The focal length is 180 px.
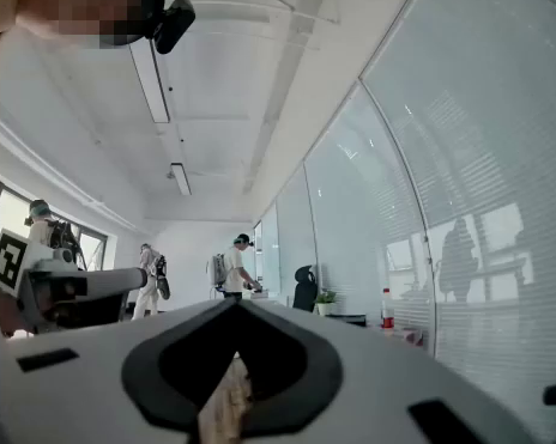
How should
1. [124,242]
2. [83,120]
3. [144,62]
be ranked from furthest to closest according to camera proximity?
[124,242], [83,120], [144,62]

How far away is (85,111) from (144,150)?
4.237 feet

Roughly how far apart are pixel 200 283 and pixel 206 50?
15.341 feet

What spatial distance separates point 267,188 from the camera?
3.595 m

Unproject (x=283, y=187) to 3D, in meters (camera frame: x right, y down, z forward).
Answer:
(0.090, -0.536, 2.801)

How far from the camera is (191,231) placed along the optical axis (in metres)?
4.493

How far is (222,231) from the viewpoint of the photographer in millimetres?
4767

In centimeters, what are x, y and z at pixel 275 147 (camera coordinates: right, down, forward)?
(-2.6, -133.9, 314.6)

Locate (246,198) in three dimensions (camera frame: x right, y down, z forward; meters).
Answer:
(-0.924, -0.706, 5.241)

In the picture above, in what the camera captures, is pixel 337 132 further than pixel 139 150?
No

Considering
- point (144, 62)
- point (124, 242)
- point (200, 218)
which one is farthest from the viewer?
point (200, 218)

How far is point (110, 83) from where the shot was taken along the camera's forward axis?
4.462 ft

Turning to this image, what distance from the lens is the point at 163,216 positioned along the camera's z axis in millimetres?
4357

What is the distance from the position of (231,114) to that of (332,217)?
7.326 ft

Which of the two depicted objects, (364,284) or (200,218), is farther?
(200,218)

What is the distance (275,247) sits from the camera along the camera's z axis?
3208mm

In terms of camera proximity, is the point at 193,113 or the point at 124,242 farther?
the point at 124,242

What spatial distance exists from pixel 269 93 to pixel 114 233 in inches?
157.82

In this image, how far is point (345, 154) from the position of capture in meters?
1.440

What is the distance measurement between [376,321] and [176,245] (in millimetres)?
4594

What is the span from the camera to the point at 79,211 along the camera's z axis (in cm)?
181.8

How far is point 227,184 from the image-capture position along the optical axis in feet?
15.524

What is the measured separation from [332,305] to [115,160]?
4285 millimetres
